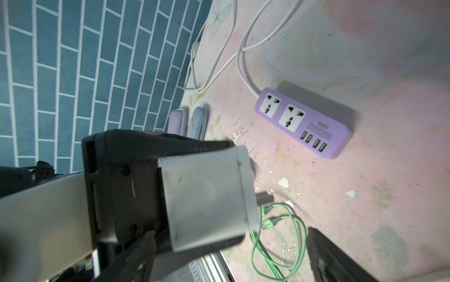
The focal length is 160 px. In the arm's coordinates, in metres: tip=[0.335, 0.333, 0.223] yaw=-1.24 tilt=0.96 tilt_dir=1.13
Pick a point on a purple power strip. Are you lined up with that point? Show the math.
Purple power strip: pixel (314, 129)
Going straight down, the gripper lands at: (234, 234)
Gap right in the image: about -0.001 m
Gap up in the image: about 0.091 m
Image right, in the arm's axes = (cos(yaw), sin(yaw)) = (cos(-1.24), sin(-1.24)) = (0.325, -0.946)
Image up, in the arm's axes = (-sin(yaw), cos(yaw)) = (0.946, 0.325)
Move = gap right * image right + gap up * image up = -0.001 * (0.325, -0.946) + 0.091 * (0.946, 0.325) = (0.086, 0.031) m
Target = tip + move = (0.335, 0.333) + (0.086, 0.031) = (0.421, 0.364) m
Distance to move = sqrt(0.086^2 + 0.031^2) = 0.091 m
Lined up (within 0.02 m)? 0.091 >= 0.02, so no
